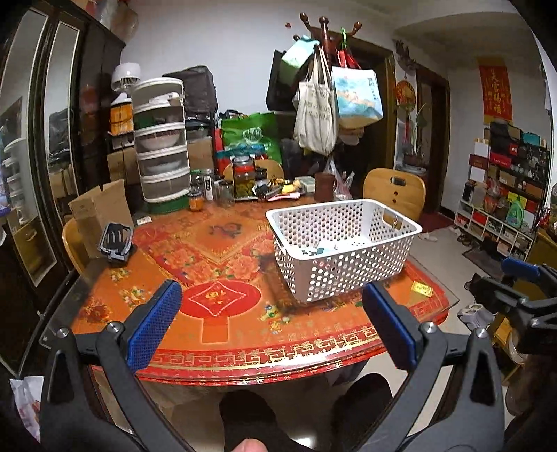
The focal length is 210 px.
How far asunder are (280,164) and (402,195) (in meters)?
0.88

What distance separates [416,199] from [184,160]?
124.1 cm

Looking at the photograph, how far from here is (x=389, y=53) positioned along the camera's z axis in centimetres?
168.3

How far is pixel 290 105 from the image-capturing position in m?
1.27

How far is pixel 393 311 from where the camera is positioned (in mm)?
78

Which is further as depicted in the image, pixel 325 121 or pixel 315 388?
pixel 325 121

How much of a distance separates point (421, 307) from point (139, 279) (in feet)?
2.22

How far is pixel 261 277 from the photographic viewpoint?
489 mm

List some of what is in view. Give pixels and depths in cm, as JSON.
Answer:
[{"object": "black folding stand", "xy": [116, 240], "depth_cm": 52.9}, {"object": "white perforated basket", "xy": [352, 267], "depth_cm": 36.5}, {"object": "tiered food cover", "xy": [161, 146], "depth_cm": 80.1}, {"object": "small yellow card", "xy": [421, 288], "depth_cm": 39.3}]

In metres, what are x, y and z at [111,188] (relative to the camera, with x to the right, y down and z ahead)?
(-0.549, -0.103, 0.576)

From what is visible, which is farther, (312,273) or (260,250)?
(260,250)

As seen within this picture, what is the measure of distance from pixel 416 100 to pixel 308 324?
3078mm

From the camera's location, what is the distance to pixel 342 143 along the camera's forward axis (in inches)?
53.54

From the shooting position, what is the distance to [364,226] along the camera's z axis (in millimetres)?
592

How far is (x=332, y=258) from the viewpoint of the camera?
34.2 cm

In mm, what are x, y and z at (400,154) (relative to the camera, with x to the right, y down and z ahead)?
(1624, -813, 2265)

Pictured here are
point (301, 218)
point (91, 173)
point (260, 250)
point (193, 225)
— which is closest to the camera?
point (301, 218)

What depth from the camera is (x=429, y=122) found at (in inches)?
100.95
